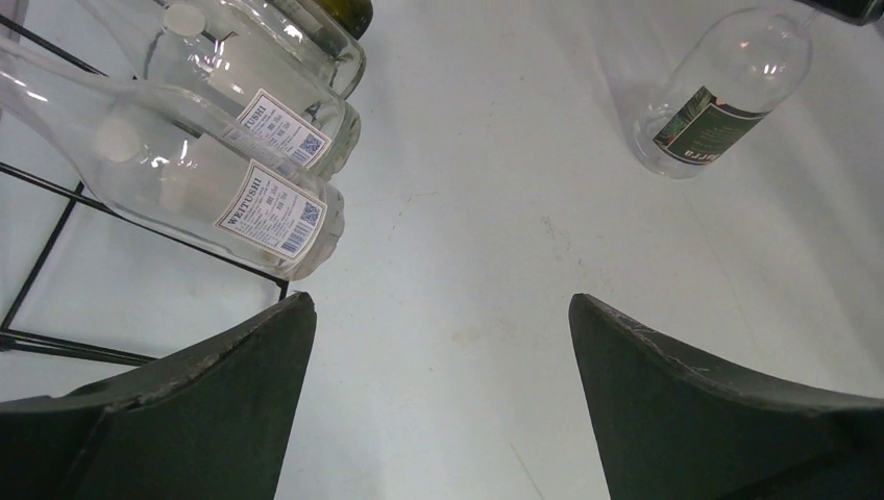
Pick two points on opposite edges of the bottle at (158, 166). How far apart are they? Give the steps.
Real size ≈ 8.6 cm
Edge pixels: (137, 222), (188, 91)
Apparent size = √((188 - 137)² + (222 - 91)²) = 141 px
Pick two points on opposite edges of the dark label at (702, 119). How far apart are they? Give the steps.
Real size ≈ 5.9 cm
Edge pixels: (686, 104), (730, 146)
Apparent size = √((730 - 686)² + (146 - 104)²) = 61 px
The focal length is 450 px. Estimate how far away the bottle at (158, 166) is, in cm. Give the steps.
Distance = focal length × real size / apparent size = 450 × 8.6 / 141 = 27.4 cm
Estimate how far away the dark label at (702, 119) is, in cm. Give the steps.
Distance = focal length × real size / apparent size = 450 × 5.9 / 61 = 43.5 cm
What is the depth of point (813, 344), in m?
0.43
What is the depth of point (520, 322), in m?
0.40
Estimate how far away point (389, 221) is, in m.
0.42
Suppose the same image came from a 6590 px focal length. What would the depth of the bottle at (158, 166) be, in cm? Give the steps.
Distance = focal length × real size / apparent size = 6590 × 8.6 / 141 = 401.9 cm
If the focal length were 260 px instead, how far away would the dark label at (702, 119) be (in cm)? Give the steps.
Distance = focal length × real size / apparent size = 260 × 5.9 / 61 = 25.1 cm
